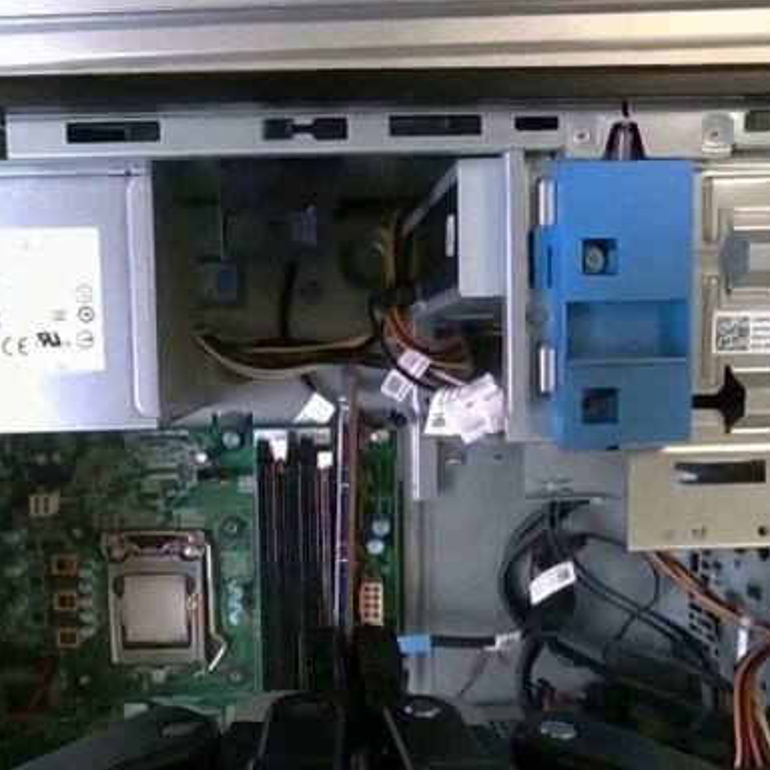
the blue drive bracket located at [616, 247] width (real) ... 4 cm.
